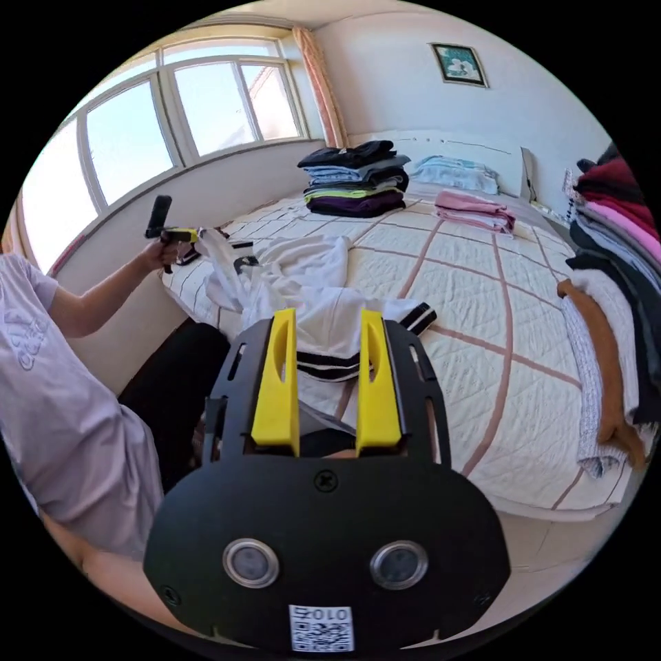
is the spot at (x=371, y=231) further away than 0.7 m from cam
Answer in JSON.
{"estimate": false}
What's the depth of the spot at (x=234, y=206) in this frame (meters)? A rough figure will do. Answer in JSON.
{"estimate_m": 1.17}
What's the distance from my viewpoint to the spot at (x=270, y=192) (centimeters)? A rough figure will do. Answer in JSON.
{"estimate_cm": 133}
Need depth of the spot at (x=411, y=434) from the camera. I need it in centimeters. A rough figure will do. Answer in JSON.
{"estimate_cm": 6}
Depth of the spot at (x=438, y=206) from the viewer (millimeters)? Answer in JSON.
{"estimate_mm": 523}
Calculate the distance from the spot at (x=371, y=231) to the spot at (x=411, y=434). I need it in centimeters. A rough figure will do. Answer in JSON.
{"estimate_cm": 61}
